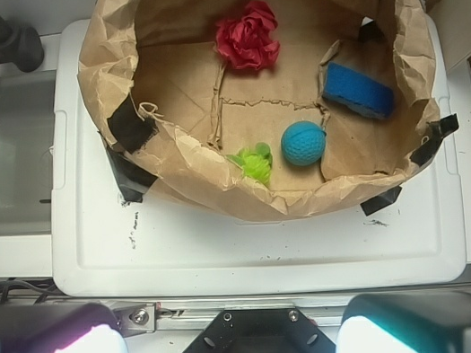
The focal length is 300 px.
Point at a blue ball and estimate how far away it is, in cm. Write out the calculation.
Location: (303, 136)
Opposite edges: (303, 121), (303, 165)
Size in the image = 165 - 121 = 44 px
Actual size ≈ 3.9 cm
Depth = focal length × actual size / size in the image = 300 × 3.9 / 44 = 26.6 cm
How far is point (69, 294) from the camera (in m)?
0.290
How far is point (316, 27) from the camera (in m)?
0.295
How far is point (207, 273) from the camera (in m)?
0.288
